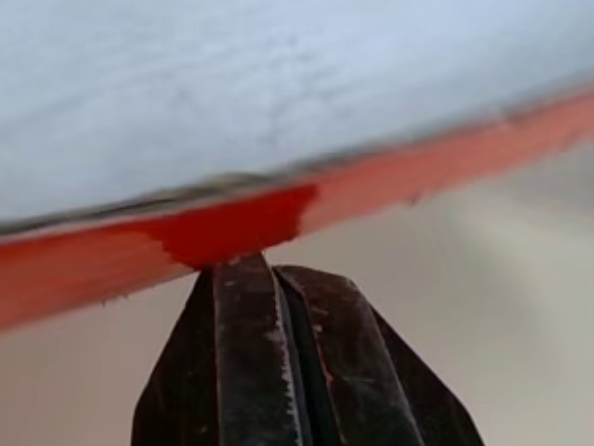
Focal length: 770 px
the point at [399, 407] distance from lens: 2.7 inches
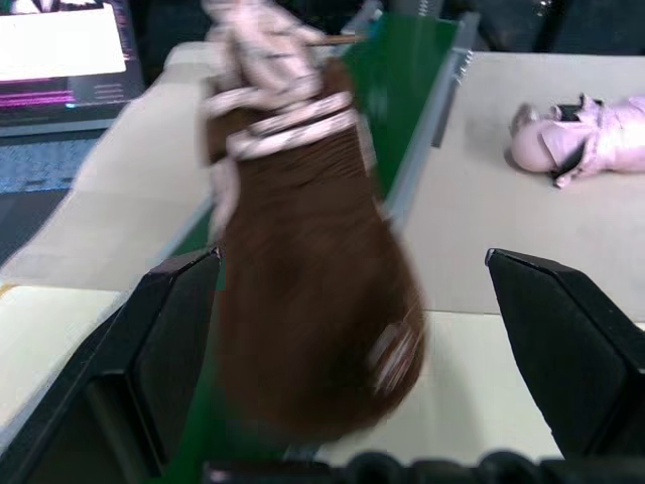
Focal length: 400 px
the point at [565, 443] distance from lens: 2.9 inches
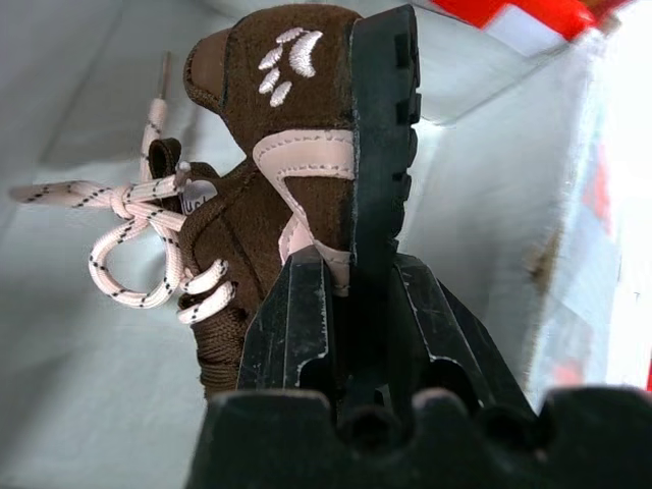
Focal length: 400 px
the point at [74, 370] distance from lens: 6.3 inches
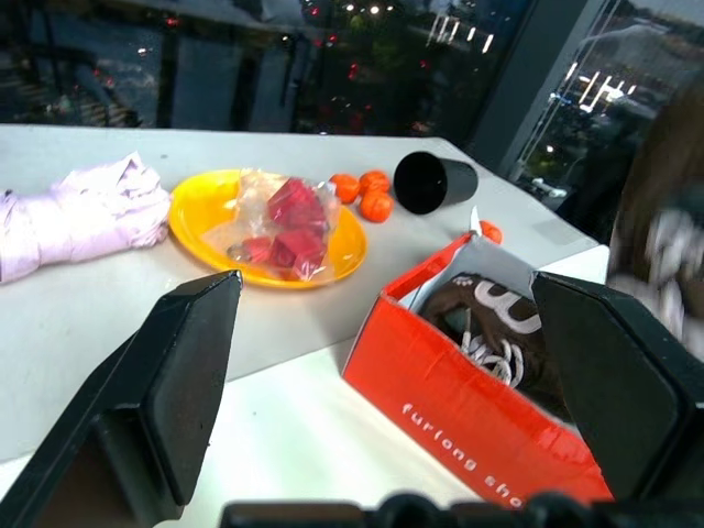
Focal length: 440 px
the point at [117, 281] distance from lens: 13.0 inches
